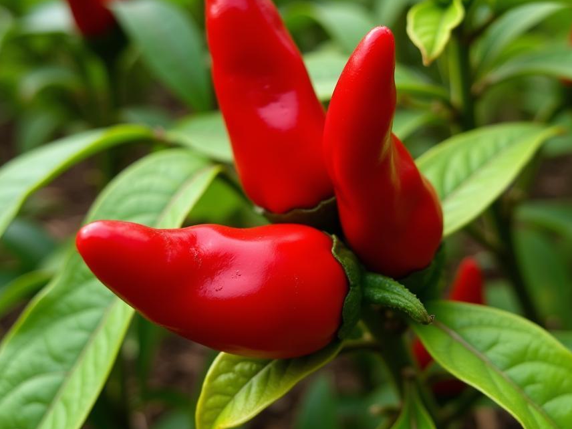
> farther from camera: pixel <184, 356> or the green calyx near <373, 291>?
I think pixel <184, 356>.
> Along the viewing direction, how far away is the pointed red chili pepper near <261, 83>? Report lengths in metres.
Maybe 0.21 m.
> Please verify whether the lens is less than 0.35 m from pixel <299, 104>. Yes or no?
yes
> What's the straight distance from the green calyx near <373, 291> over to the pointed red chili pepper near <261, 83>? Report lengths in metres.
0.05 m
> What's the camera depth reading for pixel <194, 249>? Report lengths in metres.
0.19 m.
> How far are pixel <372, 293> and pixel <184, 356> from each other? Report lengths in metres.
Looks like 0.25 m.
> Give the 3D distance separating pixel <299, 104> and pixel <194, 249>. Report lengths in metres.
My estimate is 0.04 m.
